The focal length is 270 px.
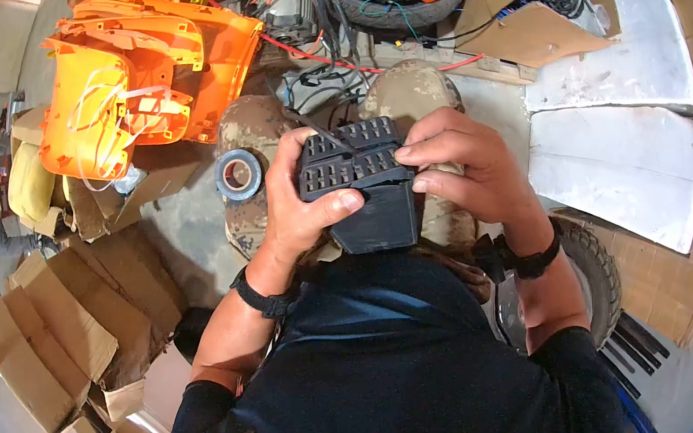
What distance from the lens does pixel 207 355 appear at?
287mm

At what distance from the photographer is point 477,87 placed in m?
0.77

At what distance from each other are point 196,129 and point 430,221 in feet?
1.91

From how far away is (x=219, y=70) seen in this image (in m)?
0.53

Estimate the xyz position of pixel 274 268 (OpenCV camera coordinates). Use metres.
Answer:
(-0.078, 0.057, 0.283)

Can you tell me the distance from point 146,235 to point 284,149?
3.195 ft

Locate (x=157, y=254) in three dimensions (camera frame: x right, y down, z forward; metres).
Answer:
(-0.758, 0.158, 0.898)

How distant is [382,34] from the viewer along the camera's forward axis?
0.62 metres

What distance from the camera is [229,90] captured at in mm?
573

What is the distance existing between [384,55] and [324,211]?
63.0 cm

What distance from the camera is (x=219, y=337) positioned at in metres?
0.29

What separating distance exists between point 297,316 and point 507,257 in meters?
0.25

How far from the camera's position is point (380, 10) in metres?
0.44

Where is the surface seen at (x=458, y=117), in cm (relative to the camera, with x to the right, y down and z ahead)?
(9.3, -8.1, 20.2)

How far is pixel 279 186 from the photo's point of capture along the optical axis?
0.823ft

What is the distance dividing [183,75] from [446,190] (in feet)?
1.88

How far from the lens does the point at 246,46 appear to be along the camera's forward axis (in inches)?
20.19

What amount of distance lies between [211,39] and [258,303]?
0.57m
